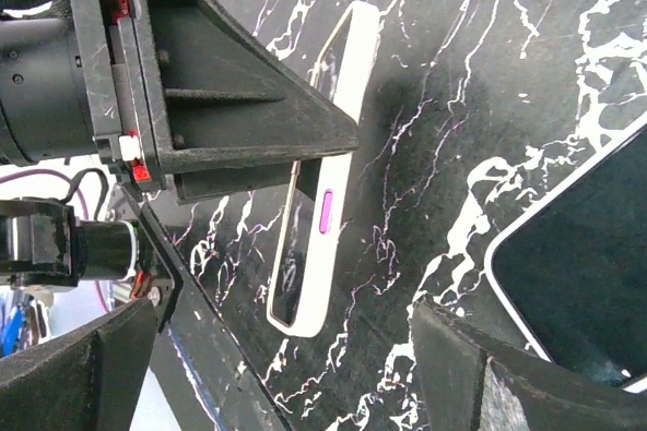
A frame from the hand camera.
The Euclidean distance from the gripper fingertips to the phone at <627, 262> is 126 mm.
